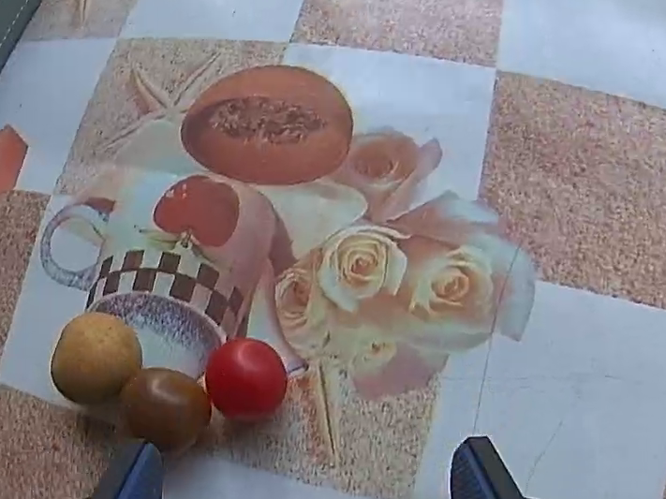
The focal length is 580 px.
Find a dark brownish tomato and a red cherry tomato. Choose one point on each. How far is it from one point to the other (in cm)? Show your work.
Dark brownish tomato: at (166, 408), depth ≈ 13.6 cm
Red cherry tomato: at (244, 378), depth ≈ 13.5 cm
Difference across the image ≈ 2.1 cm
Depth difference = 13.6 - 13.5 = 0.1 cm
Distance = √(difference across the image² + depth difference²) = √(2.1² + 0.1²) = 2.1 cm
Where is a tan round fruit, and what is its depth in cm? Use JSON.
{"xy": [95, 356], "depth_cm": 14.0}
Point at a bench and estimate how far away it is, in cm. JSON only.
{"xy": [599, 188], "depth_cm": 14.4}
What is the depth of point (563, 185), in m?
0.15
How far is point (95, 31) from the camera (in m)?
0.19
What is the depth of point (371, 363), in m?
0.14
